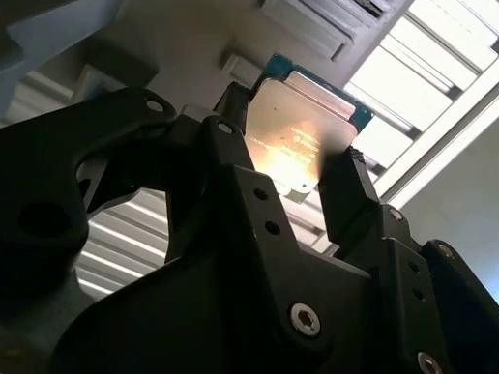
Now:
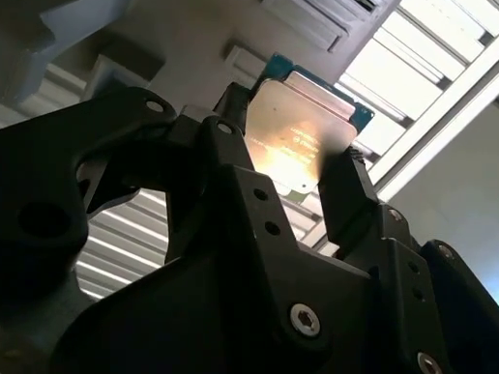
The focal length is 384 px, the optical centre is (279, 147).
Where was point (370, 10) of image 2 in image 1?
[378, 16]
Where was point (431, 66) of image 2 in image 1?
[441, 74]
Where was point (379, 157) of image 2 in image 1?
[386, 168]
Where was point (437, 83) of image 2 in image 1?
[447, 92]
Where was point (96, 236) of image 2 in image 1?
[88, 250]
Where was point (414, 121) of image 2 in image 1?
[422, 132]
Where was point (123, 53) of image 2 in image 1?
[112, 62]
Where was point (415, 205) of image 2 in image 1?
[416, 207]
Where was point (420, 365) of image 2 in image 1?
on the gripper
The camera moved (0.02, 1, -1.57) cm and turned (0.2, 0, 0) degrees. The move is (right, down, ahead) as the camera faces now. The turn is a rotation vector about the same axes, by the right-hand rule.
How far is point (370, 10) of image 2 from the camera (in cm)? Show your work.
Match in image 1: (378, 16)
Lens distortion: small
With the camera's turn undone = (378, 16) rotated by (-0.2, 0, 0) degrees = (378, 17)
Shift in x = 378 - 370 = 8 px, too small to triangulate
Depth ≈ 22.6 cm
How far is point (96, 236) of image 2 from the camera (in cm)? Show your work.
Match in image 1: (88, 250)
Lens distortion: small
With the camera's turn undone = (88, 250) rotated by (-0.2, 0, 0) degrees = (88, 251)
Shift in y = 251 - 236 = 15 px
Pixels from centre = 251 - 147 = 104 px
Depth = (focal length × move down - pixels from centre × move ahead) / shift = (384 × 1 - 104 × (-1.57)) / 15 = (384 - (-163.28)) / 15 = 547.28 / 15 = 36.5 cm
